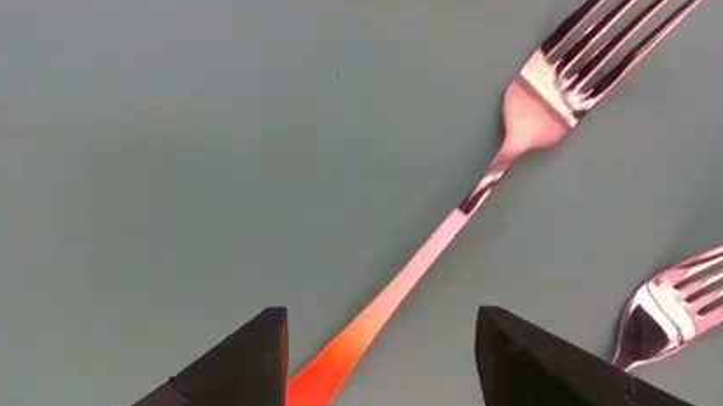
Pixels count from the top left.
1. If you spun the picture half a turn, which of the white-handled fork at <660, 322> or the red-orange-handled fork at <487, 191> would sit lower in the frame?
the red-orange-handled fork
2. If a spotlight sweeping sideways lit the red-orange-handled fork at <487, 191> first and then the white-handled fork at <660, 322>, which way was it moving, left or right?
right
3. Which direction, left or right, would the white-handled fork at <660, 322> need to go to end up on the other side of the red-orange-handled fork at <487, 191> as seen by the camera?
left
